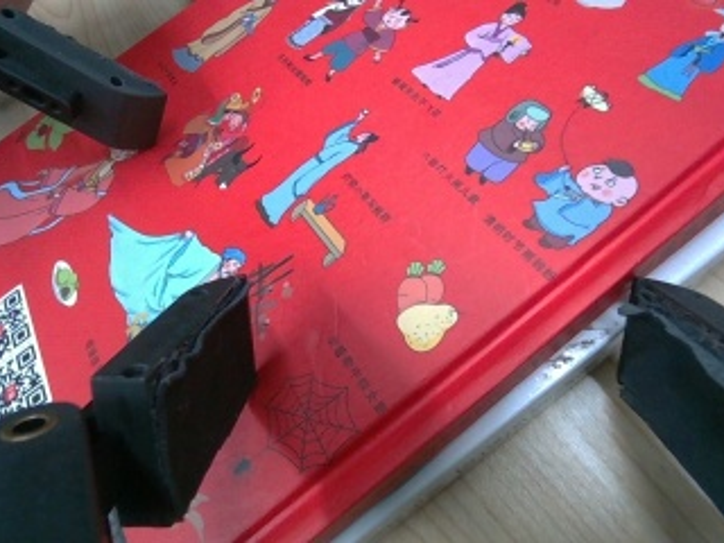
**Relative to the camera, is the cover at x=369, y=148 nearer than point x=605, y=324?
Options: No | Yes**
No

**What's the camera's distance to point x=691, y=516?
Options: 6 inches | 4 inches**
4 inches

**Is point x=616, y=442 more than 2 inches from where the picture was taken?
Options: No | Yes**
Yes

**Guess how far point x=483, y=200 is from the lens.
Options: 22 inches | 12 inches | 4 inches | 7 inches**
4 inches

